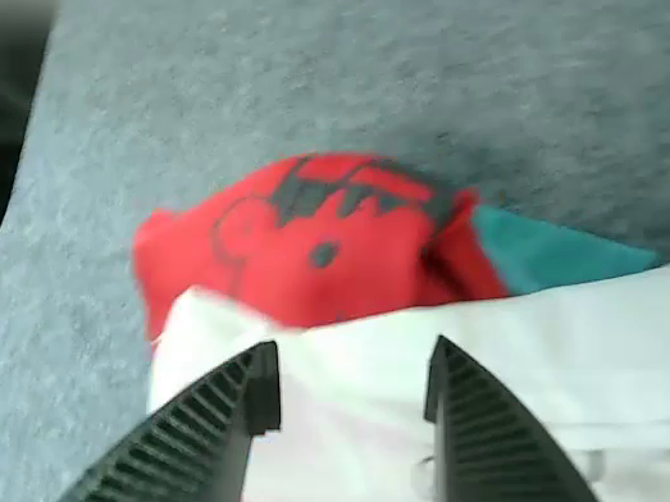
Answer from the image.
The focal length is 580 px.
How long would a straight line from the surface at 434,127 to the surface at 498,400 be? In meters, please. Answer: 0.226
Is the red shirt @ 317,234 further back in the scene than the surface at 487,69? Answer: nope
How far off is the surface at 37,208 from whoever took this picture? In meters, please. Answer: 0.407
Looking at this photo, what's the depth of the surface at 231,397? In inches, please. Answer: 4.4
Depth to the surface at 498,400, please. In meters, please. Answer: 0.108
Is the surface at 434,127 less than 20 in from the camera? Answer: yep
